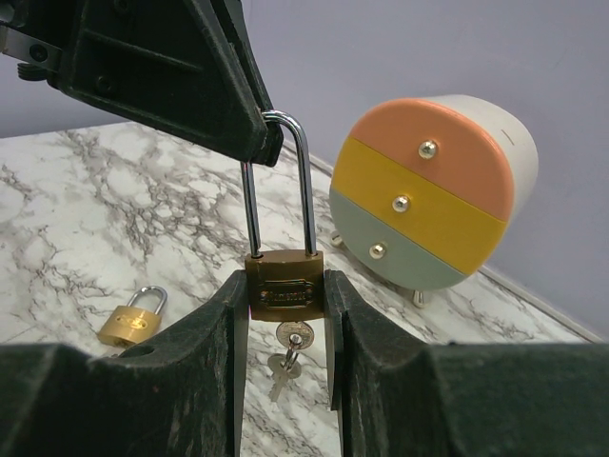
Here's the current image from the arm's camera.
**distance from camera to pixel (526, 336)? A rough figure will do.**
0.53 m

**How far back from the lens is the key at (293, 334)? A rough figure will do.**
0.15 m

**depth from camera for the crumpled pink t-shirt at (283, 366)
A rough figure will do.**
not found

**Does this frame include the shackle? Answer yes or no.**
yes

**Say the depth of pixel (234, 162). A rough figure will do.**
0.72 m

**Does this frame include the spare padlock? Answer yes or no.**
yes

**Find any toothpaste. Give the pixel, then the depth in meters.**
can't see any toothpaste

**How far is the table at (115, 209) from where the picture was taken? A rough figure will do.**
0.53 m

